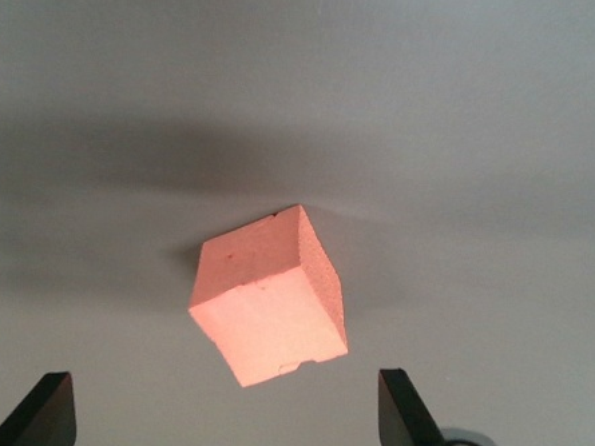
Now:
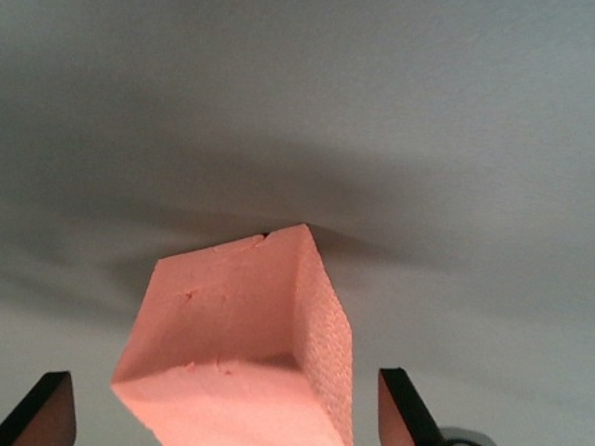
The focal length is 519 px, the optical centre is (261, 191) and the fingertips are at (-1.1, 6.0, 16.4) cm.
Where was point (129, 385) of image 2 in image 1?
[200, 307]
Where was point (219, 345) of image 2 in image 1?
[255, 276]
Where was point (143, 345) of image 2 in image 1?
[205, 285]
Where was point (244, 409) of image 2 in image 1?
[273, 314]
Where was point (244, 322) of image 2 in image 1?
[268, 260]
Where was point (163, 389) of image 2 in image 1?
[222, 306]
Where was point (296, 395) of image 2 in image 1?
[306, 299]
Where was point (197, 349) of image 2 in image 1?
[241, 279]
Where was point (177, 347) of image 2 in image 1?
[228, 281]
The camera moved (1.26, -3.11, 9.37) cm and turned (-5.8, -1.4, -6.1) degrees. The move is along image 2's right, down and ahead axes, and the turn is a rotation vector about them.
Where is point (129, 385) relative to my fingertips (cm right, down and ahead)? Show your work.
In image 1: (200, 307)
Lens distortion: small
Corrected for the turn = (200, 307) rotated by (5.8, 1.4, 6.1) degrees = (205, 246)
Parallax in y = 246 - 385 = -139 px
Pixels from centre = 246 - 191 = 55 px
Depth = (focal length · move down - pixels from centre · move ahead) / parallax = (519 · (-3.11) - 55 · 9.37) / (-139) = (-1614.09 - 515.35) / (-139) = -2129.44 / (-139) = 15.3 cm
Right of the camera = (x - centre x) · depth / focal length = (129 - 261) · 15.3 / 519 = -3.9 cm
Down from the camera = (y - centre y) · depth / focal length = (385 - 191) · 15.3 / 519 = 5.7 cm
Offset = (right, down, depth) - fingertips = (-3.9, 5.7, 15.3) - (-1.1, 6.0, 16.4) = (-2.8, -0.3, -1.1) cm
Between the fingers? maybe
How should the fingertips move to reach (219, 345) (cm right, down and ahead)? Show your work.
In image 1: (255, 276)
Lens distortion: small
Corrected for the turn = (255, 276) rotated by (5.8, 1.4, 6.1) degrees = (262, 222)
Parallax in y = 222 - 345 = -123 px
Pixels from centre = 222 - 191 = 31 px
Depth = (focal length · move down - pixels from centre · move ahead) / parallax = (519 · (-3.11) - 31 · 9.37) / (-123) = (-1614.09 - 290.47) / (-123) = -1904.56 / (-123) = 15.5 cm
Right of the camera = (x - centre x) · depth / focal length = (219 - 261) · 15.5 / 519 = -1.3 cm
Down from the camera = (y - centre y) · depth / focal length = (345 - 191) · 15.5 / 519 = 4.6 cm
Offset = (right, down, depth) - fingertips = (-1.3, 4.6, 15.5) - (-1.1, 6.0, 16.4) = (-0.2, -1.4, -0.9) cm
Between the fingers? maybe
